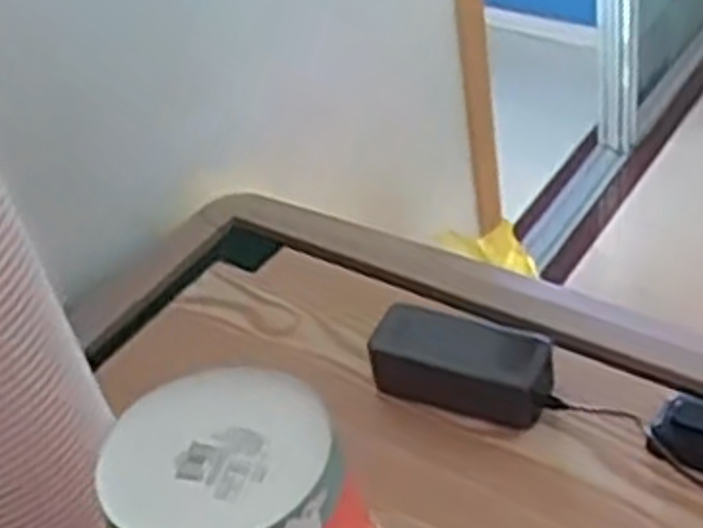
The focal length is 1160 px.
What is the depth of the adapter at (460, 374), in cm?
86.0
